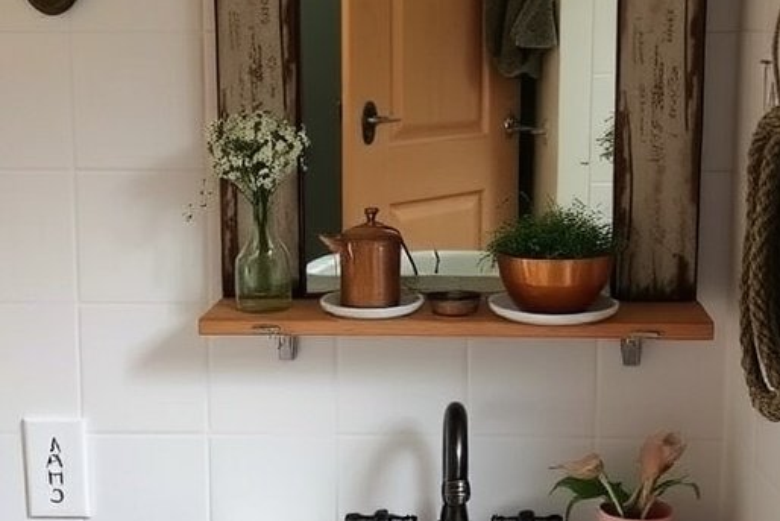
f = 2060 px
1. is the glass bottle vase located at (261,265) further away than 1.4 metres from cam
Yes
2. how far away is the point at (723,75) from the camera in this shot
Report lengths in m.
2.20
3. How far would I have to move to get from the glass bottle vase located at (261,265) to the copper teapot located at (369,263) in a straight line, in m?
0.12
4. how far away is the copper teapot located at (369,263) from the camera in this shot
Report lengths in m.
2.16
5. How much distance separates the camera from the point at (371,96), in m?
2.21
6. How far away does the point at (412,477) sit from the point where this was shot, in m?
2.28
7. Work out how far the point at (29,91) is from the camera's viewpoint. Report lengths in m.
2.24
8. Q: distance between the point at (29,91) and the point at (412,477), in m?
0.59
